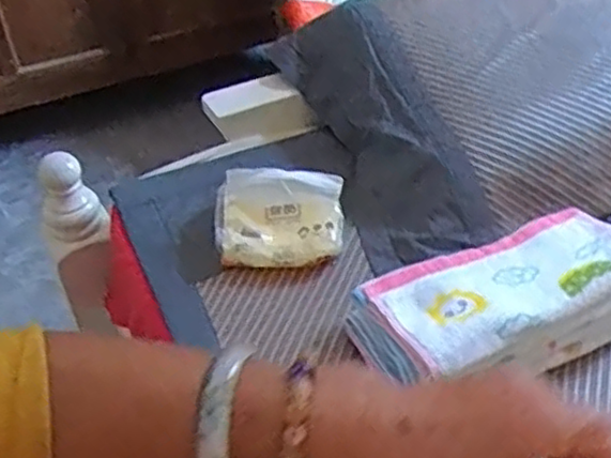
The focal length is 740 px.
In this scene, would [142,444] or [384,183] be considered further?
[384,183]

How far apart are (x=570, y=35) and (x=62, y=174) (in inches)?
23.91

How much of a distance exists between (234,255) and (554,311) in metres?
0.311

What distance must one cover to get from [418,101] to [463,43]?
0.100 metres

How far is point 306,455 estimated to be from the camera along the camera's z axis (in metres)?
0.317

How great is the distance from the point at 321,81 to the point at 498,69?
20.8 cm

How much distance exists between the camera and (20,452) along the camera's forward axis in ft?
1.021

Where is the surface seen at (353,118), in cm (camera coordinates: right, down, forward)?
(5.7, -13.1, 87.6)

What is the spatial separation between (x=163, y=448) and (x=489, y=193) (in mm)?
518

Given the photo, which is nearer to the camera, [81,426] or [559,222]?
[81,426]

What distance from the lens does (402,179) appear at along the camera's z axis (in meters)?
0.808

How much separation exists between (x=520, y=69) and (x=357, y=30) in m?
0.194

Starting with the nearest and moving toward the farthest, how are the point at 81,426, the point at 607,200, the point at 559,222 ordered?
the point at 81,426 → the point at 559,222 → the point at 607,200

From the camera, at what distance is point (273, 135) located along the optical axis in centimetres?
91.4

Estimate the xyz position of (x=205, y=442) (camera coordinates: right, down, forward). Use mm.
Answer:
(-42, 90, 317)

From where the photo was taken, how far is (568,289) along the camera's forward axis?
62.9 cm

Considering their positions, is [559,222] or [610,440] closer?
[610,440]

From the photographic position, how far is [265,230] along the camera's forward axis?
2.506ft

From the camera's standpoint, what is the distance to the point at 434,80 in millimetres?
826

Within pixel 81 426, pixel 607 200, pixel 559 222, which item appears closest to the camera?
pixel 81 426

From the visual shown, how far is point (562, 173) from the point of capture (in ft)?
2.594

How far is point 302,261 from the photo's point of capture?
0.743m

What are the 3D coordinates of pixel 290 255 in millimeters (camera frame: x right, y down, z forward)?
(-15, 26, 742)
